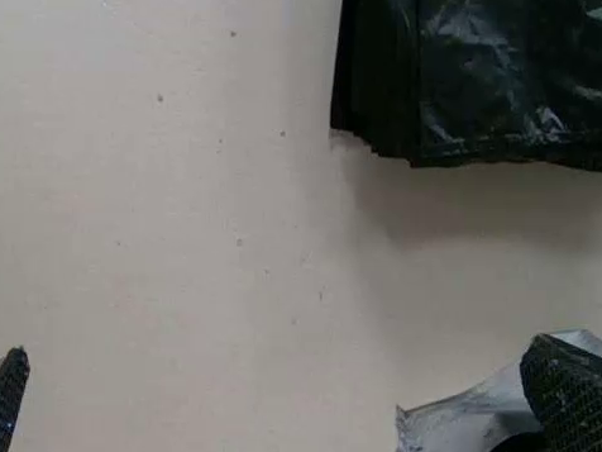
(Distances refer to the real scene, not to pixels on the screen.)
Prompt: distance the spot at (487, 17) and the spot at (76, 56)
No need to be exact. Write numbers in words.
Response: thirty-three centimetres

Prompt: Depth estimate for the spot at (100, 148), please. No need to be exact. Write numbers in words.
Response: fifty-three centimetres

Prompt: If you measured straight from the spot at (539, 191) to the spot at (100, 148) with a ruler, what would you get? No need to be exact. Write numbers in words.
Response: forty centimetres

